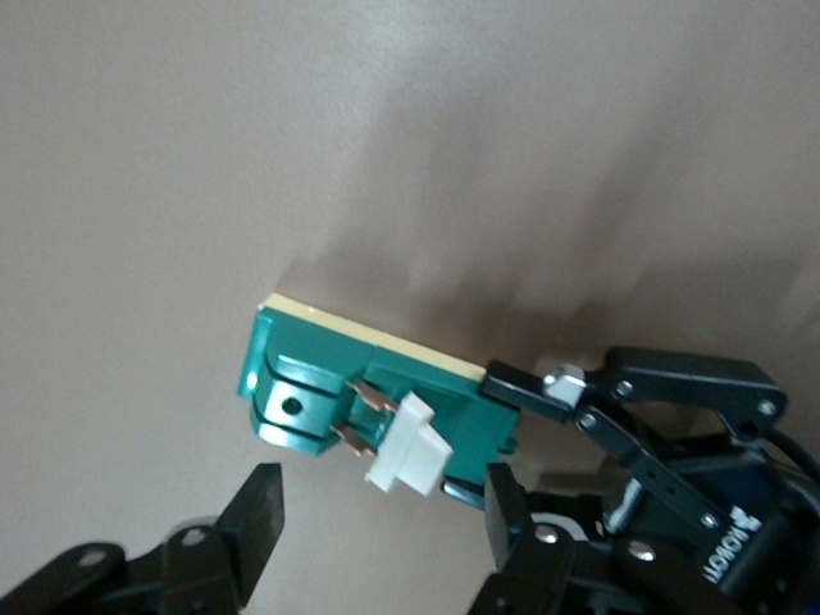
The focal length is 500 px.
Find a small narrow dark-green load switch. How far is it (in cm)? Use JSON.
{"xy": [326, 381], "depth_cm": 18.5}
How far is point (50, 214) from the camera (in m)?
0.22
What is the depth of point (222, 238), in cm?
21.7
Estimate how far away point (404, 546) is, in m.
0.27
